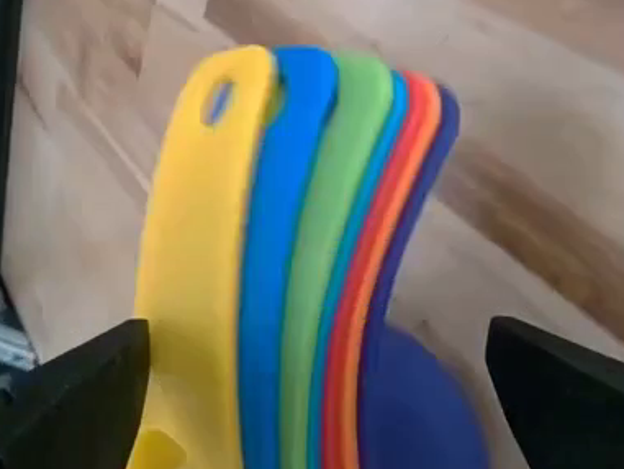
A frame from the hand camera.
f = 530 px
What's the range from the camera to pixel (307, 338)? 8.6 centimetres.
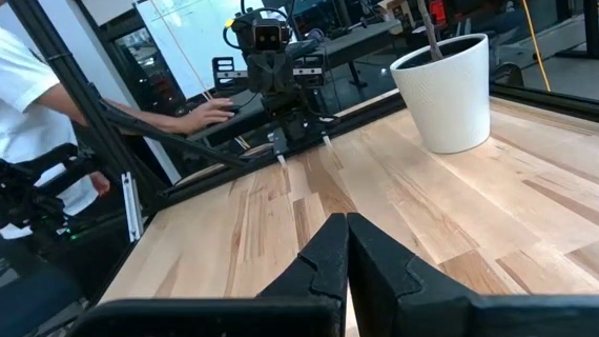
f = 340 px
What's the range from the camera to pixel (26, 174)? 77.1 centimetres.
